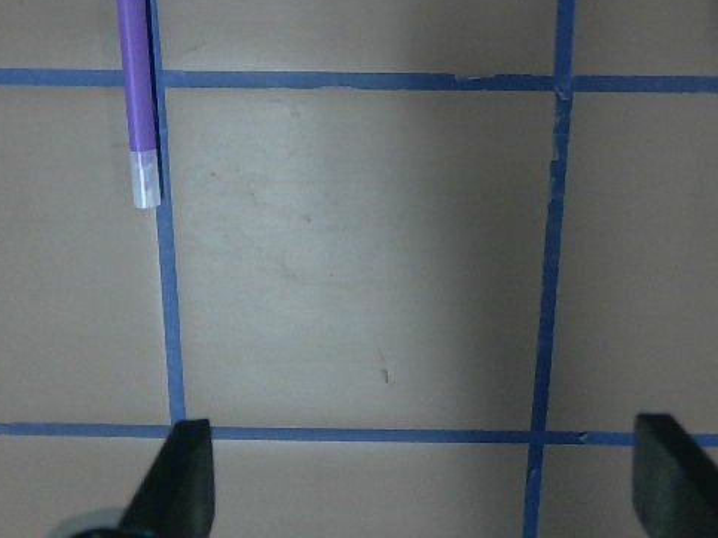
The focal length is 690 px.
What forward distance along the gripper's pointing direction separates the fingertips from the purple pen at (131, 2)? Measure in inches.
9.6
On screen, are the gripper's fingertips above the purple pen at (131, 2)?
no
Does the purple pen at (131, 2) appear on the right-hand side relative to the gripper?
no
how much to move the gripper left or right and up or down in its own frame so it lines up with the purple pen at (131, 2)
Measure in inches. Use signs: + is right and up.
[-5.7, 5.2]
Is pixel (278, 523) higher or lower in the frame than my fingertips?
lower
